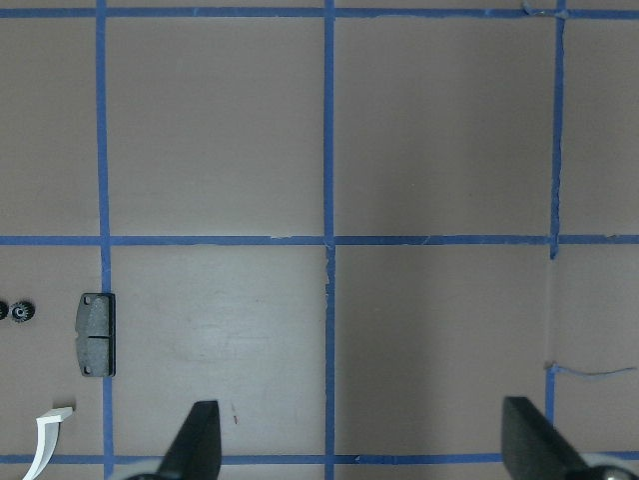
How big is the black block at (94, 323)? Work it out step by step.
Actual span ≈ 9.0 cm
Edge pixels: (94, 293), (96, 377)
Span in the image = √((96 - 94)² + (377 - 293)²) = 84 px
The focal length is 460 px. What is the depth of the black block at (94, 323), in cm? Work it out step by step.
Distance = focal length · actual span / span in the image = 460 · 9.0 / 84 = 49.3 cm
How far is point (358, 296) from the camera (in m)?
0.501
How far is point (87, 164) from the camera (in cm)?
49.2
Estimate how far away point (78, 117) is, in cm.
48.9
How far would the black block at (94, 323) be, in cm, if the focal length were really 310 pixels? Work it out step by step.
Distance = focal length · actual span / span in the image = 310 · 9.0 / 84 = 33.2 cm
